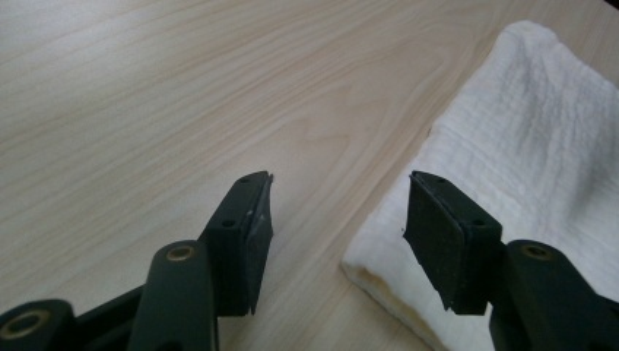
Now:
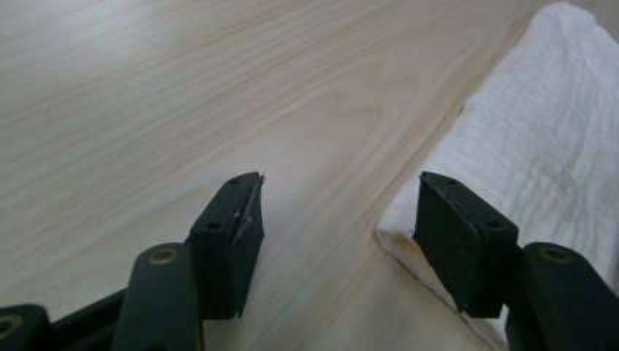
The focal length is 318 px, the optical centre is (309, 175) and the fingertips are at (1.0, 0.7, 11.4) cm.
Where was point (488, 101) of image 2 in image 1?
[454, 123]
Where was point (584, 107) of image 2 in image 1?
[547, 124]
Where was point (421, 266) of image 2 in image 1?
[387, 297]
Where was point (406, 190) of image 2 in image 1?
[372, 219]
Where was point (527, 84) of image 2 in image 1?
[492, 104]
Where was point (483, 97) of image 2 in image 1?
[449, 119]
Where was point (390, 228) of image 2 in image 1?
[353, 262]
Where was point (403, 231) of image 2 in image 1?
[365, 264]
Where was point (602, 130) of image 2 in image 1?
[564, 147]
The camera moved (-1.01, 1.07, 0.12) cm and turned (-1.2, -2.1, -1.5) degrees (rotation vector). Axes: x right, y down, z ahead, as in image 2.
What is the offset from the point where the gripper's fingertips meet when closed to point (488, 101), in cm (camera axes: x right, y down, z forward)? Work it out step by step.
In image 1: (454, 123)
Lens distortion: small
Corrected for the turn = (454, 123) rotated by (1.2, 2.1, 1.5) degrees = (470, 119)
Shift in x = 470 - 488 = -18 px
Pixels from centre = 470 - 309 = 161 px
Depth = (focal length × move right - pixels from centre × move ahead) / shift = (318 × (-1.01) - 161 × 0.12) / (-18) = (-321.18 - 19.32) / (-18) = -340.5 / (-18) = 18.9 cm
Right of the camera = (x - centre x) × depth / focal length = (488 - 309) × 18.9 / 318 = 10.6 cm
Down from the camera = (y - centre y) × depth / focal length = (101 - 175) × 18.9 / 318 = -4.4 cm
From the fingertips = (right, down, depth) - fingertips = (10.6, -4.4, 18.9) - (1.0, 0.7, 11.4) = (9.6, -5.1, 7.5) cm
Between the fingers? no
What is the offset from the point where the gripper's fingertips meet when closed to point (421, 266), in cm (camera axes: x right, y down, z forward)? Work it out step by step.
In image 1: (387, 297)
Lens distortion: small
Corrected for the turn = (387, 297) rotated by (1.2, 2.1, 1.5) degrees = (396, 293)
Shift in y = 293 - 266 = 27 px
Pixels from centre = 293 - 175 = 118 px
Depth = (focal length × move down - pixels from centre × move ahead) / shift = (318 × 1.07 - 118 × 0.12) / 27 = (340.26 - 14.16) / 27 = 326.1 / 27 = 12.1 cm
Right of the camera = (x - centre x) × depth / focal length = (421 - 309) × 12.1 / 318 = 4.3 cm
Down from the camera = (y - centre y) × depth / focal length = (266 - 175) × 12.1 / 318 = 3.5 cm
From the fingertips = (right, down, depth) - fingertips = (4.3, 3.5, 12.1) - (1.0, 0.7, 11.4) = (3.3, 2.8, 0.7) cm
Between the fingers? no
